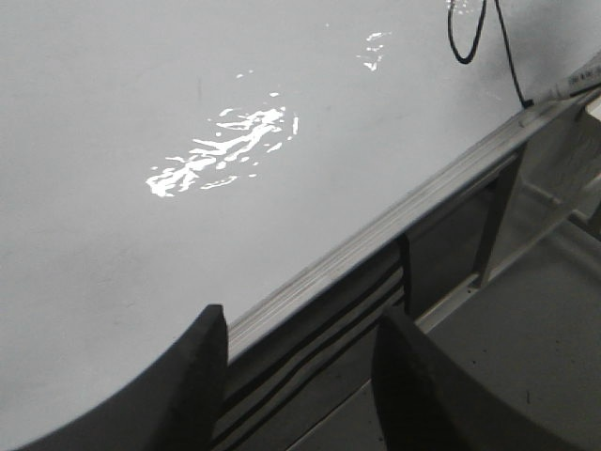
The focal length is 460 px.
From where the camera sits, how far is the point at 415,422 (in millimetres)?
78

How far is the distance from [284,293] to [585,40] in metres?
0.30

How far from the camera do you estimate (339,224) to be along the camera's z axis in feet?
0.99

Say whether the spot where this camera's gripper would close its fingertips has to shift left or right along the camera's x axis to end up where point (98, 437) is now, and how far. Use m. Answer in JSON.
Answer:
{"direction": "left", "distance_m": 0.027}

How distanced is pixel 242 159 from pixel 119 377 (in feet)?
0.46

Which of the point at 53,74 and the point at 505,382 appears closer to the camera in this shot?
the point at 53,74

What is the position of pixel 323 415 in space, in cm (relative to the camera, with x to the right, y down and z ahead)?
(2.9, 27.3, 60.8)

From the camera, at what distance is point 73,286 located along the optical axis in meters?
0.25

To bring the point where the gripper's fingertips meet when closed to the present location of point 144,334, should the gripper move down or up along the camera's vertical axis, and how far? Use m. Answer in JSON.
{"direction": "down", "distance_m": 0.040}

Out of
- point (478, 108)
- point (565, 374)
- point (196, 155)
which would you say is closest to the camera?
point (196, 155)

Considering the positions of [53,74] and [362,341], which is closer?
[53,74]

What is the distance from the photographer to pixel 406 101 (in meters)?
0.31

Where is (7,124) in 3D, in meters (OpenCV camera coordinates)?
(-0.141, -0.039, 0.225)

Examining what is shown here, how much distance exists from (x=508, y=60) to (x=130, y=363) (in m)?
0.32

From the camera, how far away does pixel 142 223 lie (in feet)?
0.83

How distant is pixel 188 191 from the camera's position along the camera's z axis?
0.26 m

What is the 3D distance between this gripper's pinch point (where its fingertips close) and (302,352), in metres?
0.34

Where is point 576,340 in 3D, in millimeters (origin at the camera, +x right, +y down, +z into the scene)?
(619, 302, 1054)

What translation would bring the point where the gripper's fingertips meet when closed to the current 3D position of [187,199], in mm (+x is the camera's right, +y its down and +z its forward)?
(-64, -37, 145)

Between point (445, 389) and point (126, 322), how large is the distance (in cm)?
22.0

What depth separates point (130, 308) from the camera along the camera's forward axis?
0.846 feet

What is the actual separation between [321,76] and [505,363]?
3.226 feet

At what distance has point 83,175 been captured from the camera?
24.0 centimetres

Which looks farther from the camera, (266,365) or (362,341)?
(362,341)

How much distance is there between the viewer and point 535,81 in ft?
1.14

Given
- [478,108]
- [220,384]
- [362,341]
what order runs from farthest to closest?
[362,341]
[478,108]
[220,384]

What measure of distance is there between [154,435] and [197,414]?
2.0 centimetres
